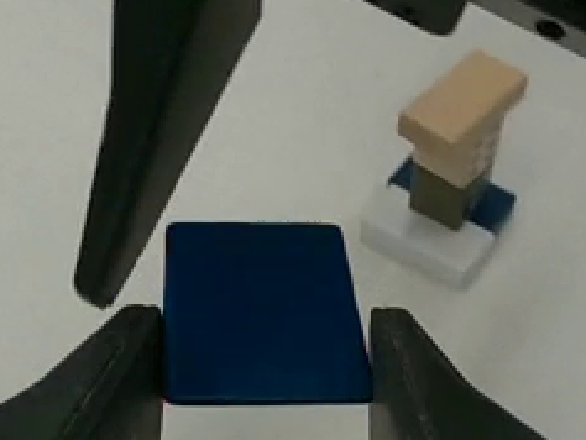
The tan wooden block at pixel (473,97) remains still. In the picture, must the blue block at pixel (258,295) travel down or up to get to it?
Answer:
Up.
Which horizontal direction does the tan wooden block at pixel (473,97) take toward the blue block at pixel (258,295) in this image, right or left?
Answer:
Left.
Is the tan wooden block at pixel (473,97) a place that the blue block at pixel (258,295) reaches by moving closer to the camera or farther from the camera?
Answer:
Farther.
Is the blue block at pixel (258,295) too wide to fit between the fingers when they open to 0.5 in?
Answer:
Yes.
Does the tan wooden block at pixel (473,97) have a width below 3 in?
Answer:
Yes.
